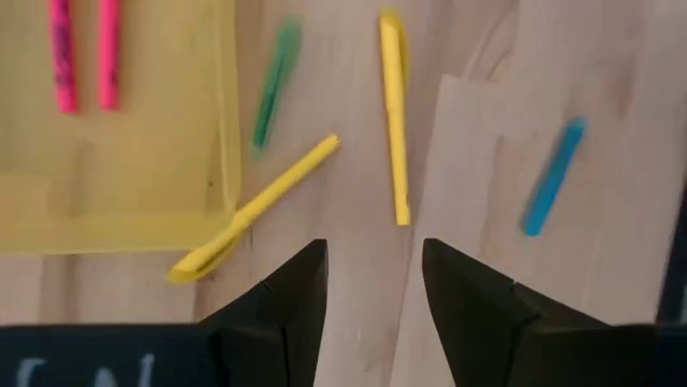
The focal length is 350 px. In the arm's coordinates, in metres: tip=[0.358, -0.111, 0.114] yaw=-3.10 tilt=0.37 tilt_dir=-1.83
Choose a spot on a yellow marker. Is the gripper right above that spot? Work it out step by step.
Yellow marker: pixel (206, 257)
Where the gripper would land: (342, 225)
Offset right in the image ≈ -0.087 m
Offset up in the image ≈ -0.018 m
Image right, in the arm's axes = (cos(yaw), sin(yaw)) = (cos(-3.10), sin(-3.10)) = (-0.999, -0.042)
Image up, in the arm's axes = (-sin(yaw), cos(yaw)) = (0.042, -0.999)
Move = offset right × image right + offset up × image up = -0.087 × (-0.999, -0.042) + (-0.018) × (0.042, -0.999) = (0.086, 0.022) m
Target = tip + move = (0.358, -0.111) + (0.086, 0.022) = (0.444, -0.089) m
Distance to move = √(0.086² + 0.022²) = 0.089 m
Lined up (within 0.02 m)? 0.089 ≥ 0.02, so no
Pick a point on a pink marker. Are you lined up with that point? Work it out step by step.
Pink marker: pixel (60, 22)
Where the gripper would land: (342, 225)
Offset right in the image ≈ -0.164 m
Offset up in the image ≈ 0.121 m
Image right, in the arm's axes = (cos(yaw), sin(yaw)) = (cos(-3.10), sin(-3.10)) = (-0.999, -0.042)
Image up, in the arm's axes = (-sin(yaw), cos(yaw)) = (0.042, -0.999)
Move = offset right × image right + offset up × image up = -0.164 × (-0.999, -0.042) + 0.121 × (0.042, -0.999) = (0.169, -0.114) m
Target = tip + move = (0.358, -0.111) + (0.169, -0.114) = (0.527, -0.225) m
Distance to move = √(0.169² + (-0.114)²) = 0.204 m
Lined up (within 0.02 m)? 0.204 ≥ 0.02, so no
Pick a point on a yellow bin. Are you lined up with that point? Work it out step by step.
Yellow bin: pixel (120, 178)
Where the gripper would land: (342, 225)
Offset right in the image ≈ -0.139 m
Offset up in the image ≈ 0.031 m
Image right, in the arm's axes = (cos(yaw), sin(yaw)) = (cos(-3.10), sin(-3.10)) = (-0.999, -0.042)
Image up, in the arm's axes = (-sin(yaw), cos(yaw)) = (0.042, -0.999)
Move = offset right × image right + offset up × image up = -0.139 × (-0.999, -0.042) + 0.031 × (0.042, -0.999) = (0.140, -0.025) m
Target = tip + move = (0.358, -0.111) + (0.140, -0.025) = (0.498, -0.136) m
Distance to move = √(0.140² + (-0.025)²) = 0.142 m
Lined up (within 0.02 m)? 0.142 ≥ 0.02, so no
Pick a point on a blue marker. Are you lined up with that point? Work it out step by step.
Blue marker: pixel (550, 184)
Where the gripper would land: (342, 225)
Offset right in the image ≈ 0.144 m
Offset up in the image ≈ 0.027 m
Image right, in the arm's axes = (cos(yaw), sin(yaw)) = (cos(-3.10), sin(-3.10)) = (-0.999, -0.042)
Image up, in the arm's axes = (-sin(yaw), cos(yaw)) = (0.042, -0.999)
Move = offset right × image right + offset up × image up = 0.144 × (-0.999, -0.042) + 0.027 × (0.042, -0.999) = (-0.143, -0.033) m
Target = tip + move = (0.358, -0.111) + (-0.143, -0.033) = (0.215, -0.144) m
Distance to move = √((-0.143)² + (-0.033)²) = 0.147 m
Lined up (within 0.02 m)? 0.147 ≥ 0.02, so no
